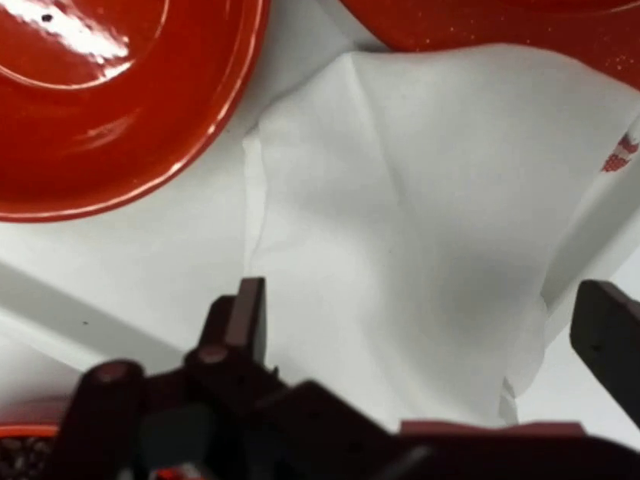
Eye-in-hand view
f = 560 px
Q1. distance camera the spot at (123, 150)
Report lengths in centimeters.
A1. 21.9 cm

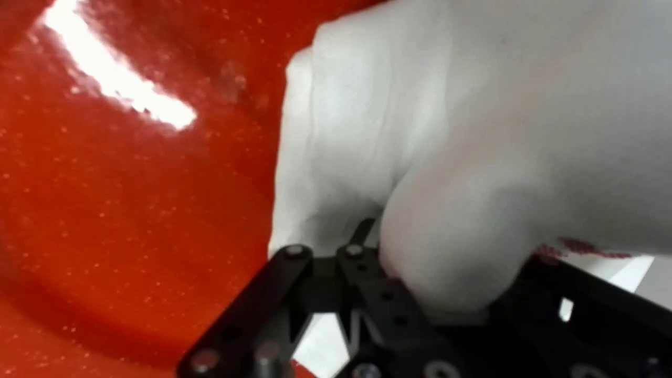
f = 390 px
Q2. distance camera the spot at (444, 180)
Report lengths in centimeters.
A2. 10.3 cm

